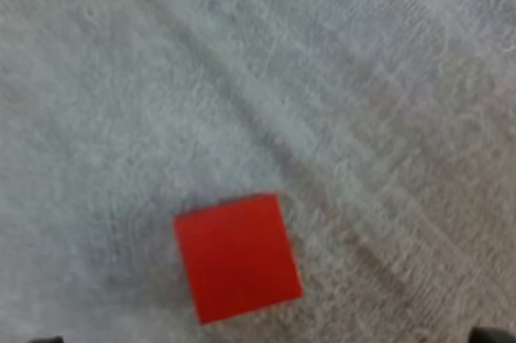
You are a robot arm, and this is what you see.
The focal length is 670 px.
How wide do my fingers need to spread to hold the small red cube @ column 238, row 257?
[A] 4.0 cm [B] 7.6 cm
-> A
